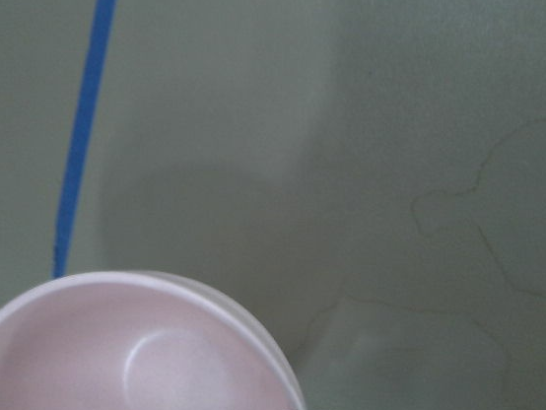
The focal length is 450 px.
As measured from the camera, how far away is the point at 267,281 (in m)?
0.212

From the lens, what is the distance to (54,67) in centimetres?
22.5

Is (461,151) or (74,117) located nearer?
(461,151)

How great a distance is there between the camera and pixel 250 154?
0.676 ft

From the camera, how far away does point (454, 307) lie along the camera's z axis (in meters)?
0.194

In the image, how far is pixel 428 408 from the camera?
201 millimetres

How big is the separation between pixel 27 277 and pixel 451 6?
245 mm

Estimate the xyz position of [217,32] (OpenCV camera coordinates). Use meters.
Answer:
(-0.025, -0.078, 0.203)

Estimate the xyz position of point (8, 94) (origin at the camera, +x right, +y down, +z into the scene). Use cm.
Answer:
(-13.9, -5.8, 23.4)

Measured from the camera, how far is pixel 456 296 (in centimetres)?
19.3

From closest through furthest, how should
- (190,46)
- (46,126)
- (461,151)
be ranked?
(461,151) → (190,46) → (46,126)

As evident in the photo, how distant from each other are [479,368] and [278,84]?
0.148m

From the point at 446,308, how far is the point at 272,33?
140 mm

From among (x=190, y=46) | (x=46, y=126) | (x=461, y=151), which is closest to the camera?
(x=461, y=151)

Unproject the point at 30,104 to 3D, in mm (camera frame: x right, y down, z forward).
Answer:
(-126, -52, 232)

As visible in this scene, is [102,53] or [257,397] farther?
[102,53]

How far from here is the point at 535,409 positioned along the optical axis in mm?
190

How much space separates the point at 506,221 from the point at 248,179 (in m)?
0.109

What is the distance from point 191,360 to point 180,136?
10.1cm

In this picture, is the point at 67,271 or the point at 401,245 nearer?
the point at 401,245

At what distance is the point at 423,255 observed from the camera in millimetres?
194

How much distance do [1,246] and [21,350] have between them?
9.3cm

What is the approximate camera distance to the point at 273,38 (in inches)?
7.77
